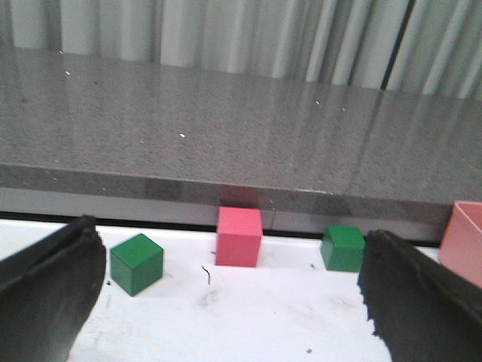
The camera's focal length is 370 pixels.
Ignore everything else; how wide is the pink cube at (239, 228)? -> The pink cube at (239, 228): about 5.8 cm.
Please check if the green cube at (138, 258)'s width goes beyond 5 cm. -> yes
